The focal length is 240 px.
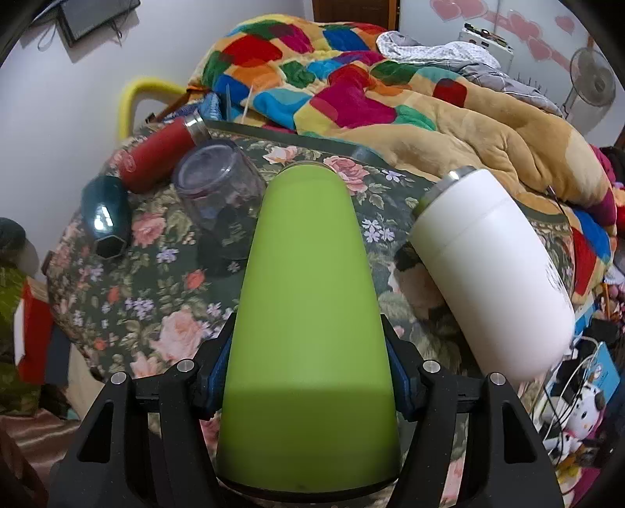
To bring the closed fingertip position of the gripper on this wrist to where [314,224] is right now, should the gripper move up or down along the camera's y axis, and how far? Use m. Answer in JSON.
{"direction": "up", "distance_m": 0.053}

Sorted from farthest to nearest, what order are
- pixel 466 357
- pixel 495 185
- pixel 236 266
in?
pixel 236 266 → pixel 466 357 → pixel 495 185

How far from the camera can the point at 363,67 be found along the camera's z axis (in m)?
0.461

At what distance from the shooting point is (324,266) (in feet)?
0.315

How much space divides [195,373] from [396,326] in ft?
0.480

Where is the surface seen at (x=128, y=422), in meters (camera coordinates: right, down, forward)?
(-0.055, 0.051, 0.046)

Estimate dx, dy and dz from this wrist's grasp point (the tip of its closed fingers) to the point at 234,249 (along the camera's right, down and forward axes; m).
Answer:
(-0.060, -0.044, 0.069)

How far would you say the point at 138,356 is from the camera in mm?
184

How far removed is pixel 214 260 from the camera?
213 millimetres

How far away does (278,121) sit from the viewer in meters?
0.438

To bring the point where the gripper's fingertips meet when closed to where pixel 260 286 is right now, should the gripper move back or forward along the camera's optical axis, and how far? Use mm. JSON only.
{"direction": "back", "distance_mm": 34}

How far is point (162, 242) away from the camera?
0.762ft

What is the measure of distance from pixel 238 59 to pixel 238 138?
0.415 m

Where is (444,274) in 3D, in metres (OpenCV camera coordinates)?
(0.091, 0.010, 0.138)

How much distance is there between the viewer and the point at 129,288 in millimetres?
216

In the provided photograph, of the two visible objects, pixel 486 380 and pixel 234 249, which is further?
pixel 234 249

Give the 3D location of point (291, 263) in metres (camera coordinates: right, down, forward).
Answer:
(-0.005, 0.002, 0.098)

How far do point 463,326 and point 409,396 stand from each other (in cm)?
10.4

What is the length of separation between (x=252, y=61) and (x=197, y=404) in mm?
693

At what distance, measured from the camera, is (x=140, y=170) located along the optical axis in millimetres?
234

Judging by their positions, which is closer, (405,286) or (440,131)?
(405,286)

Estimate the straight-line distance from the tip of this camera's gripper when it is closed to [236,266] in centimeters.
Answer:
10.3

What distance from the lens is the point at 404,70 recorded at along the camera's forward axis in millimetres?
447

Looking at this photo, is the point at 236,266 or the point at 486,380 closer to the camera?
the point at 486,380

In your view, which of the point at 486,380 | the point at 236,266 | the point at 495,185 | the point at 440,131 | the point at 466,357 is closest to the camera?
the point at 486,380

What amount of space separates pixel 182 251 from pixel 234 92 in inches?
17.75

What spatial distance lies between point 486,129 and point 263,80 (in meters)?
0.509
